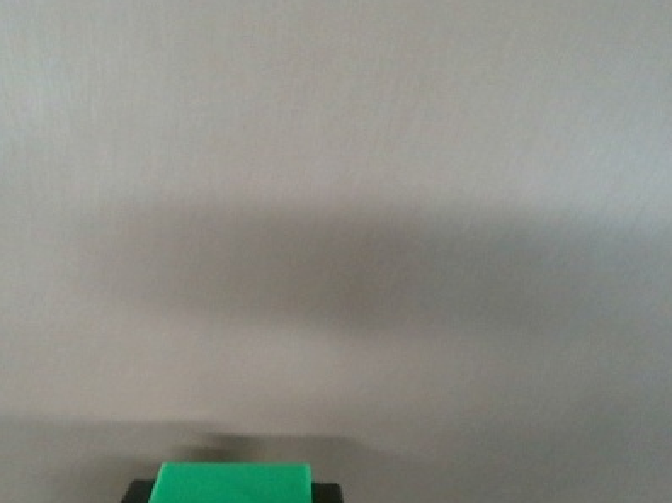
point column 456, row 170 distance from lens = 17.2 centimeters
est. distance point column 119, row 444 to point column 645, row 352 = 14.3 centimeters
point column 501, row 367 camera depth = 17.9 centimeters
point column 19, row 413 ↔ point column 501, row 367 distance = 12.8 centimeters
Euclidean distance point column 456, row 170 to point column 608, row 189 = 4.0 centimeters
point column 119, row 444 z distance from camera = 16.7 centimeters
